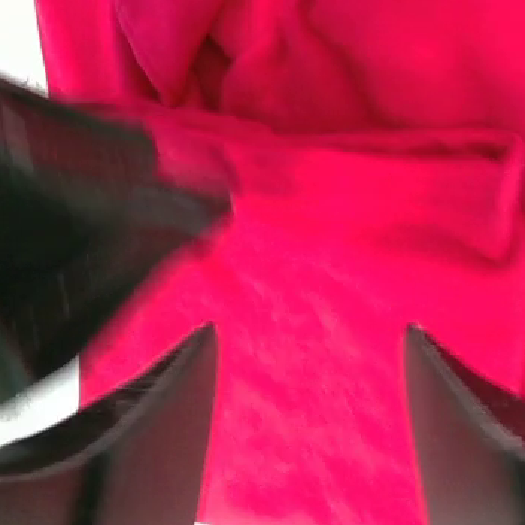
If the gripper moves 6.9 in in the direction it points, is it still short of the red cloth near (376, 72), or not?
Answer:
no
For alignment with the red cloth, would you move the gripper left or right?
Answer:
right
